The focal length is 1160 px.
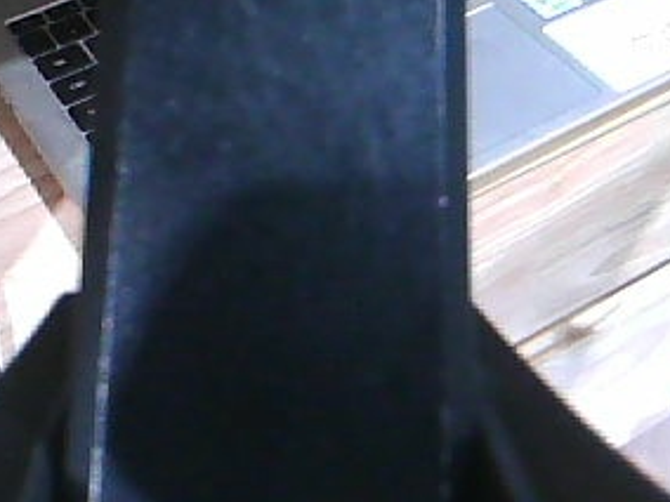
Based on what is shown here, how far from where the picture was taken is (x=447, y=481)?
94 mm

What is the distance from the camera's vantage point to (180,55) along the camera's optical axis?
0.094m

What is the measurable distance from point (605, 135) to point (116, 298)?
1.500 ft

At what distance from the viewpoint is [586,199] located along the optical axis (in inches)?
21.89

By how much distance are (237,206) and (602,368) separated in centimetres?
62.3

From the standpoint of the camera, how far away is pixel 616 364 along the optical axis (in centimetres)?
70.1

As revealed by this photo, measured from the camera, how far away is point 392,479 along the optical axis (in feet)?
0.306

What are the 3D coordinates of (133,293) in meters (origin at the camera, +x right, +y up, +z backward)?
(-0.016, -0.003, -0.092)

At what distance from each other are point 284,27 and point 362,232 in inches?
0.71

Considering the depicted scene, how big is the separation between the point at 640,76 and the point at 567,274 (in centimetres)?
12.4

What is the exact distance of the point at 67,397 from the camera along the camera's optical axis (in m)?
0.094

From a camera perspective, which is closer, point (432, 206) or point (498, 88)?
point (432, 206)

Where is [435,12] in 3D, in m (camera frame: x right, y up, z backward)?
(0.009, 0.020, -0.096)

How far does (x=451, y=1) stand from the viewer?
9.7cm

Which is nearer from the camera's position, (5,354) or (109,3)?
(109,3)

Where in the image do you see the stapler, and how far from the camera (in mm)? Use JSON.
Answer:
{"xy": [277, 104], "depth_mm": 94}

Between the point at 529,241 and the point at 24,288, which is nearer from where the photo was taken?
the point at 24,288

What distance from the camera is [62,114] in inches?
19.74
